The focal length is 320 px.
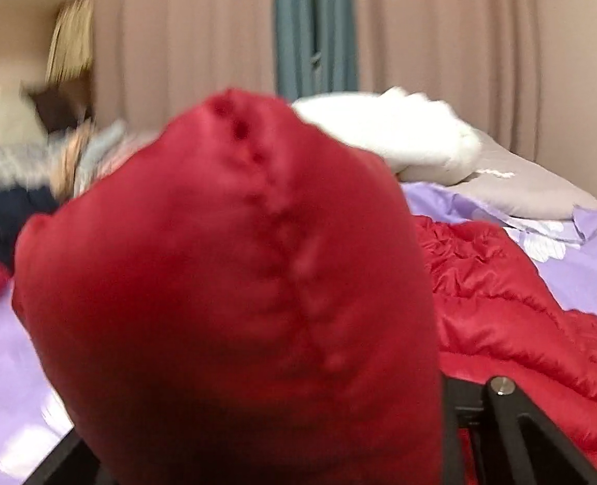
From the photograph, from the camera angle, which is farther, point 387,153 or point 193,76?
point 193,76

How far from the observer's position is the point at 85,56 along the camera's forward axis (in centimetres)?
104.3

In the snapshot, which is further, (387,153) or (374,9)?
(374,9)

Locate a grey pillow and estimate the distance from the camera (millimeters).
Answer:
(524,189), 553 millimeters

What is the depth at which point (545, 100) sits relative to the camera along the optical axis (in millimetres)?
1086

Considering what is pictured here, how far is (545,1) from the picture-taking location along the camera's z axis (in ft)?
2.707

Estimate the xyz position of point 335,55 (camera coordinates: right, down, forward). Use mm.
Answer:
(145, -780, 1170)

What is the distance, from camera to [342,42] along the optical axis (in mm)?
1138

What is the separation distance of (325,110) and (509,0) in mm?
1288

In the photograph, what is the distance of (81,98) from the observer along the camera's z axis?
1261 millimetres

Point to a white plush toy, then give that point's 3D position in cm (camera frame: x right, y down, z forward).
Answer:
[399, 137], at (20.0, -20.9, 59.2)

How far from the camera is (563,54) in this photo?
86.2cm

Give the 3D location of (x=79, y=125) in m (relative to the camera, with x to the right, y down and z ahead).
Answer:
(-0.998, -0.505, 1.119)

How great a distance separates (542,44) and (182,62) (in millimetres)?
1754

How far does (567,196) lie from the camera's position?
52.1 centimetres

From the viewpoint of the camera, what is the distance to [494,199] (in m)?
0.544

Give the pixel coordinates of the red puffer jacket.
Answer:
(233, 297)

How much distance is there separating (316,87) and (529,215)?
104.4cm

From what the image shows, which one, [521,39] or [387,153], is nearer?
[387,153]

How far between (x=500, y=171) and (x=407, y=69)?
779 millimetres
